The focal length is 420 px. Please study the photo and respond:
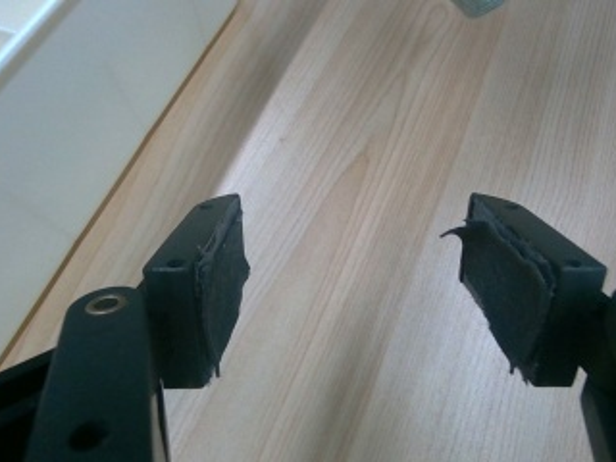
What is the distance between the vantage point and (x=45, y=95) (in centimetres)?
13.5

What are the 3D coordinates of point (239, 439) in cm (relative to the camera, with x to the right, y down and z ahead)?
(-2.4, 7.4, 14.9)

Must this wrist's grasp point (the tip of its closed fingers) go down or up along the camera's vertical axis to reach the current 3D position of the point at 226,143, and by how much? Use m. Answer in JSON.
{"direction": "up", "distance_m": 0.036}

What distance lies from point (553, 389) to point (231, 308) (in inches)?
4.97

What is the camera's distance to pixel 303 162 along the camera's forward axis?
0.190 m

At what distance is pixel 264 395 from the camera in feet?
0.506

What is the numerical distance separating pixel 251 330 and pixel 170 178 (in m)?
0.079

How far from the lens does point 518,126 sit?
0.190m

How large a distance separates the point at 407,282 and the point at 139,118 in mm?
134

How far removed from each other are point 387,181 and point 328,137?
3.5 centimetres

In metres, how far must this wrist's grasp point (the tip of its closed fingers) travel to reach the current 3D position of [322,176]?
0.082

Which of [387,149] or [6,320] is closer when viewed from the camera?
[6,320]

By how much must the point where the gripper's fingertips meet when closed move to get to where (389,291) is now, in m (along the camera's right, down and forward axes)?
(0.023, 0.029, 0.058)

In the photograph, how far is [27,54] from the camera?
0.124 m

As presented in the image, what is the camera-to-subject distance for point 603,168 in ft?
0.590

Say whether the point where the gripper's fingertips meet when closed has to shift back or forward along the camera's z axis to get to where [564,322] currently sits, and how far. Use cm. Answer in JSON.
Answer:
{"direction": "back", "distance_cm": 3.5}

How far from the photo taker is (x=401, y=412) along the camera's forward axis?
149mm

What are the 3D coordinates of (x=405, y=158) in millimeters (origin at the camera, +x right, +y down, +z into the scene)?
(44, -33, 187)

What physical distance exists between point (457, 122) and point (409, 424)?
0.437 feet

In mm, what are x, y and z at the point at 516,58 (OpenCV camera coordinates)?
(105, -87, 205)

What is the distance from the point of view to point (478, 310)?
0.526 ft

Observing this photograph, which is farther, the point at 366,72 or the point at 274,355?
the point at 366,72

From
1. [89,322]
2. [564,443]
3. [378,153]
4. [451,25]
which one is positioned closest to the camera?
[89,322]

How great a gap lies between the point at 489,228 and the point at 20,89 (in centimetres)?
13.7

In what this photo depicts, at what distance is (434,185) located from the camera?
18.2cm

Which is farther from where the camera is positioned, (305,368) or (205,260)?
(305,368)

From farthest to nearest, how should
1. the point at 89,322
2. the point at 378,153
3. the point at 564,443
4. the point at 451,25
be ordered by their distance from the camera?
the point at 451,25
the point at 378,153
the point at 564,443
the point at 89,322
